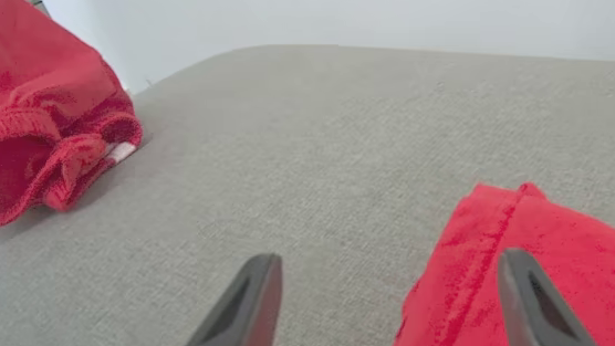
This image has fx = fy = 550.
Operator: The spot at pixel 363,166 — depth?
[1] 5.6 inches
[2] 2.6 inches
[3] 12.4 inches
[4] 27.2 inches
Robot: [3] 12.4 inches
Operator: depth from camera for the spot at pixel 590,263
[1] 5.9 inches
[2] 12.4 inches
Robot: [1] 5.9 inches
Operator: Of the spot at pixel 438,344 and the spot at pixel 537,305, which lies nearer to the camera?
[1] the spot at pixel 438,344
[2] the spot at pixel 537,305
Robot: [2] the spot at pixel 537,305
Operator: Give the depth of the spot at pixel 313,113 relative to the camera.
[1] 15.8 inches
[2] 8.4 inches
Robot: [1] 15.8 inches
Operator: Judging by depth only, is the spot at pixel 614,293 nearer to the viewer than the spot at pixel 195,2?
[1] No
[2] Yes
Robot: [2] Yes
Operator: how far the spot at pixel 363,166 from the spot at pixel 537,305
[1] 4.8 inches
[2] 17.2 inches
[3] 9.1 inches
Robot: [3] 9.1 inches
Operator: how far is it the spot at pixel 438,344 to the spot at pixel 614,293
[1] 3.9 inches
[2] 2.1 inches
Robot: [2] 2.1 inches
